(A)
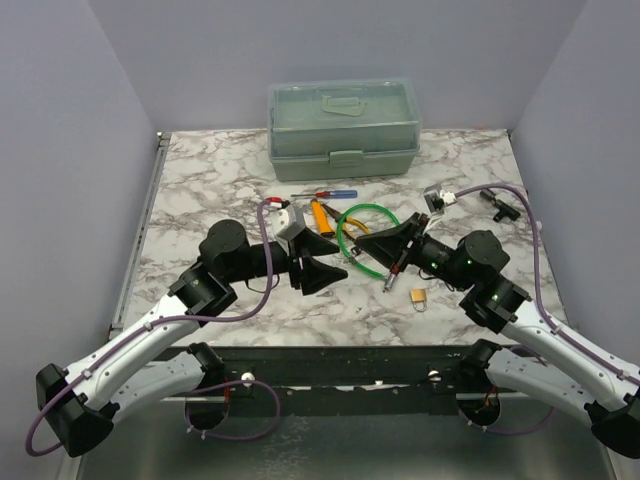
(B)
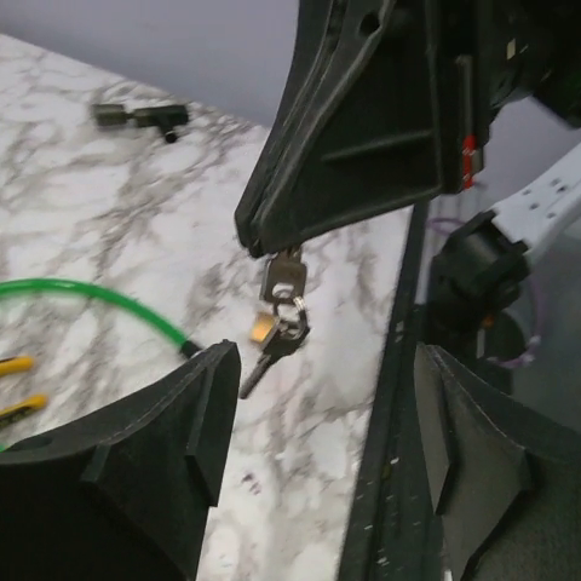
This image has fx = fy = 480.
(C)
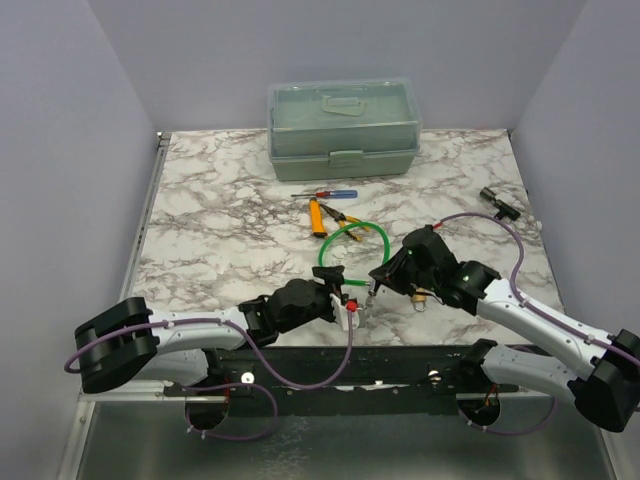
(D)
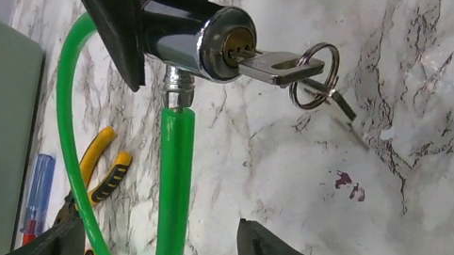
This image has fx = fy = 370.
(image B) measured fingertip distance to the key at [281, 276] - 1.3 inches.
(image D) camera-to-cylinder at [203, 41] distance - 3.9 inches.
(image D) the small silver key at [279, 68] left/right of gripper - Right.
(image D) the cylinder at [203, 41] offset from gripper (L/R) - Right by 0.5 inches.
